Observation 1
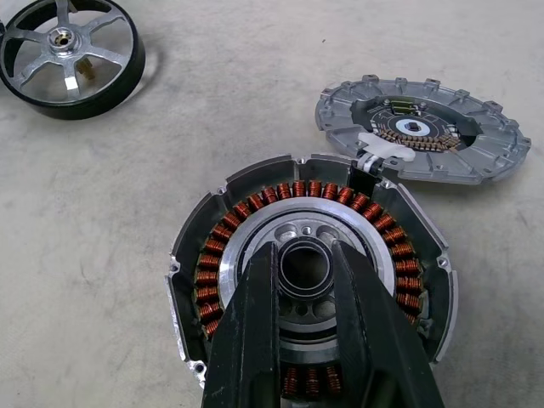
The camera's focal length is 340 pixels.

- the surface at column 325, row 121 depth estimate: 5.1 inches.
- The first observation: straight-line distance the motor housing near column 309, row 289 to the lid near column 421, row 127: 3.2 inches.
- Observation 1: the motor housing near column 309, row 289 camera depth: 3.7 inches.
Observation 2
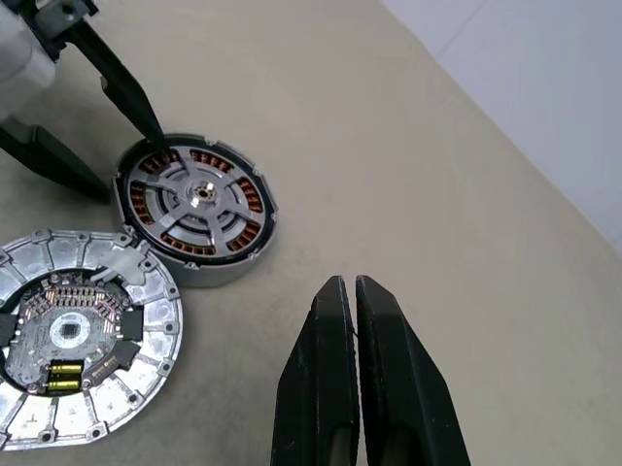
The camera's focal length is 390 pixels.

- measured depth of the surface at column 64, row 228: 7.6 inches.
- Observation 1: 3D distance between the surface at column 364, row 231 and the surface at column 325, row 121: 2.0 inches.
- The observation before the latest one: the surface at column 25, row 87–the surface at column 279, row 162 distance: 5.1 inches.
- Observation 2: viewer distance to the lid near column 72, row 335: 6.2 inches.
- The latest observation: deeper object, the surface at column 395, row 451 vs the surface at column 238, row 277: The surface at column 238, row 277.
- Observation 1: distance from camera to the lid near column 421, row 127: 5.2 inches.
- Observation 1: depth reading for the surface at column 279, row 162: 4.6 inches.
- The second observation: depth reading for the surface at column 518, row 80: 21.2 inches.
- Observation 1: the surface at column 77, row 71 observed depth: 6.2 inches.
